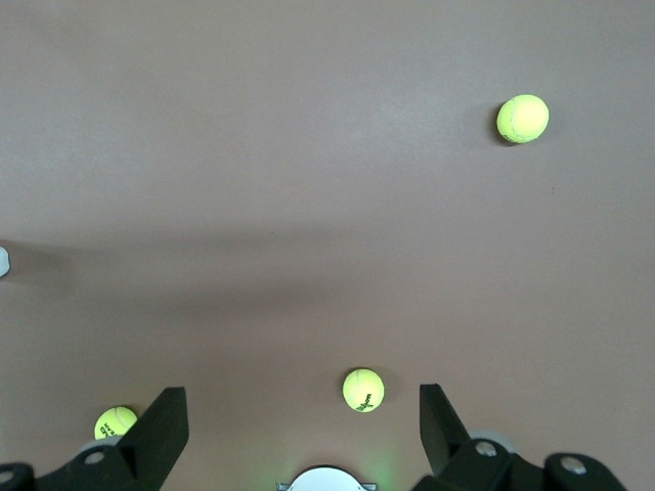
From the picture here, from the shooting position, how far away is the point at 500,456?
102 mm

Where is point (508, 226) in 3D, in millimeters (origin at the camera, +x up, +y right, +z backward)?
(33, 283, -626)

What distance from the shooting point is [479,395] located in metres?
0.689

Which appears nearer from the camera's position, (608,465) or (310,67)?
(310,67)

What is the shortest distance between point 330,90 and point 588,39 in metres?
0.379

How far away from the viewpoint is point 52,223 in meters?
0.664

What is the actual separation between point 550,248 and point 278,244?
0.437 meters

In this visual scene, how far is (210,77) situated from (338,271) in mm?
363

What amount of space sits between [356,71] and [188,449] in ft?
2.400

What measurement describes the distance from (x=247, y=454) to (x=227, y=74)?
0.668 m

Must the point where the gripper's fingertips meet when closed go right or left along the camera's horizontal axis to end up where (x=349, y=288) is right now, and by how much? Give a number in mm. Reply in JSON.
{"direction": "right", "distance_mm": 43}

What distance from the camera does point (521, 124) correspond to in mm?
542

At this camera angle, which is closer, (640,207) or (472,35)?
(472,35)

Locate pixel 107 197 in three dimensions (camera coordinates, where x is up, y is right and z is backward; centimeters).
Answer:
(8.1, -36.7, -65.0)

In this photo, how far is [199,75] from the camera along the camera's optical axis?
60.2 cm

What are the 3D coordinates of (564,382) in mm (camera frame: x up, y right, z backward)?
(-232, 403, -675)

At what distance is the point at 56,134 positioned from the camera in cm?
63.2

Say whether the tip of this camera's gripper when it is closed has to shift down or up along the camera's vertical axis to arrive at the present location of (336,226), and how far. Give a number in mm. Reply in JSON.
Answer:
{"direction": "up", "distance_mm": 93}

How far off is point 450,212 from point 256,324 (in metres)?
0.374

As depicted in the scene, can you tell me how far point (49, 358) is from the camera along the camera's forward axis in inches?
28.26

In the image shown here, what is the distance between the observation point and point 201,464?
29.48 inches

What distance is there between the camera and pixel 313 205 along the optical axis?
2.082 ft

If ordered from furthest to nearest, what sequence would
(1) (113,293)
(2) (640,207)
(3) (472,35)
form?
(1) (113,293) → (2) (640,207) → (3) (472,35)

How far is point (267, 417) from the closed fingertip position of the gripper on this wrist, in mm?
619

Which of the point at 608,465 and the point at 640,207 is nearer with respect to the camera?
the point at 640,207

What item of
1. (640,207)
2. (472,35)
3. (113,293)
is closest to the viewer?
(472,35)

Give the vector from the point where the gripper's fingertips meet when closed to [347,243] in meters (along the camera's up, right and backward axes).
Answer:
(0.065, 0.039, -0.481)
